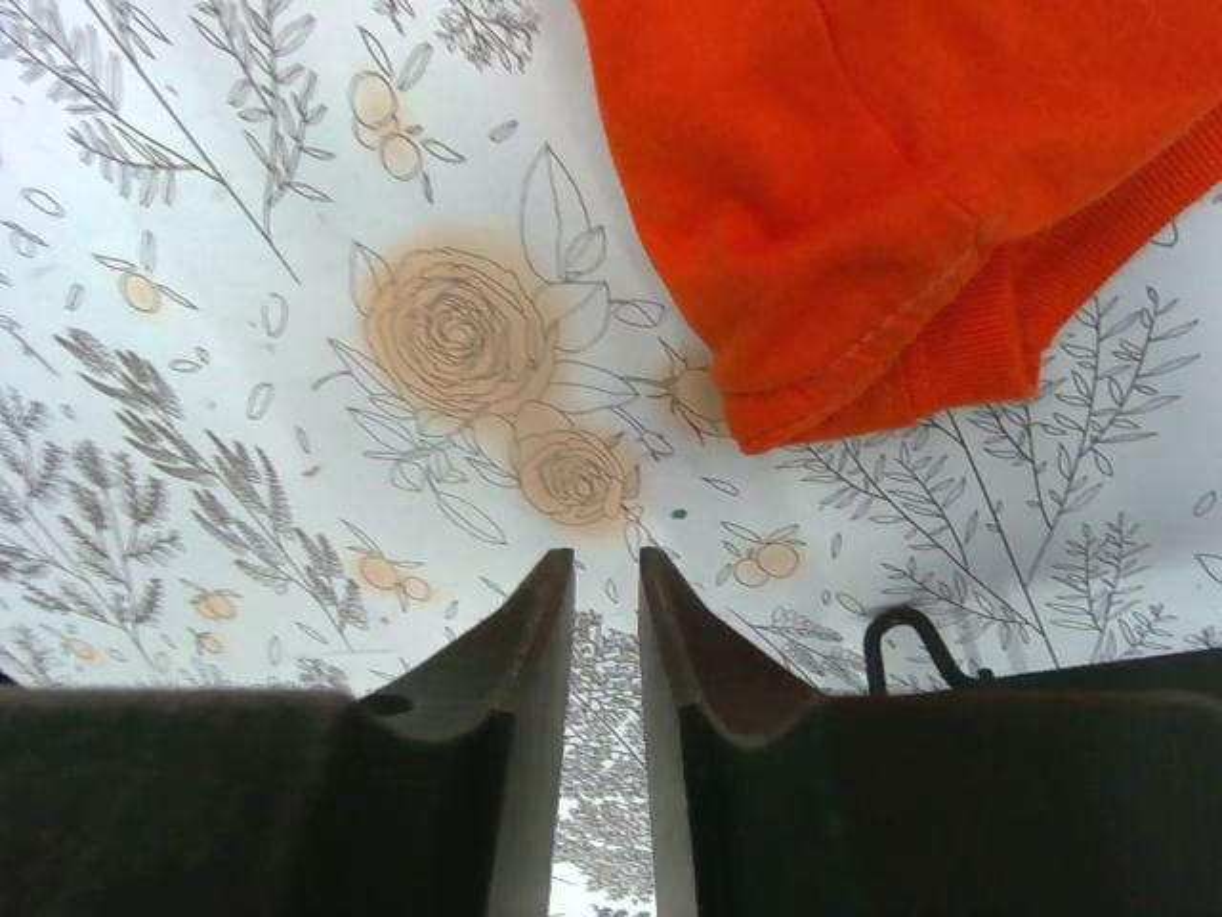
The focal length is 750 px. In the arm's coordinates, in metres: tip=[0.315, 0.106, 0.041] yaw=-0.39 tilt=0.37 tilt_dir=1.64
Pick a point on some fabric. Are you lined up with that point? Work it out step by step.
Fabric: pixel (881, 201)
Spot straight below the gripper: (628, 483)
Error right in the picture ≈ 0.041 m
Error up in the picture ≈ 0.071 m
Picture right, in the arm's axes = (cos(yaw), sin(yaw)) = (cos(-0.39), sin(-0.39)) = (0.925, -0.380)
Picture up, in the arm's axes = (-sin(yaw), cos(yaw)) = (0.380, 0.925)
Move = error right * picture right + error up * picture up = 0.041 * (0.925, -0.380) + 0.071 * (0.380, 0.925) = (0.065, 0.050) m
New position = tip + move = (0.315, 0.106) + (0.065, 0.050) = (0.380, 0.156) m
Distance to move = sqrt(0.065^2 + 0.050^2) = 0.082 m
Lined up (within 0.02 m)? 0.082 >= 0.02, so no
